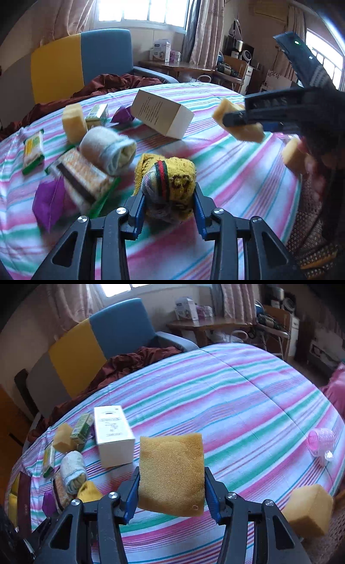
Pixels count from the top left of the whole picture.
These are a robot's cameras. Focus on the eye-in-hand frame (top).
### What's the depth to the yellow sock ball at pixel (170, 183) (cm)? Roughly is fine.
9 centimetres

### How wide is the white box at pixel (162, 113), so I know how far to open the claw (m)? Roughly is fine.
0.05 metres

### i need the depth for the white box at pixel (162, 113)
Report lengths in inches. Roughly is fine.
7 inches

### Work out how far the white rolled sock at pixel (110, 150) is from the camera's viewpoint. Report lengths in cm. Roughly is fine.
13 centimetres

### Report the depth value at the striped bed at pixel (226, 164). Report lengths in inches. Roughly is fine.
7 inches

